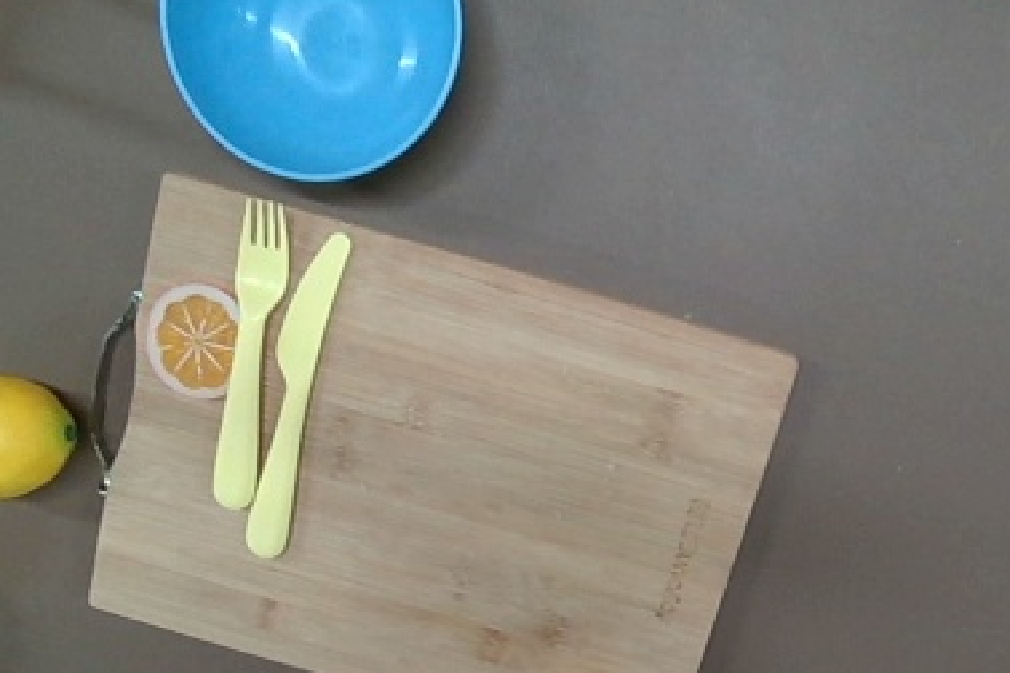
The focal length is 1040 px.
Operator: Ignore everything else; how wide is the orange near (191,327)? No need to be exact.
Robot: approximately 0.05 m
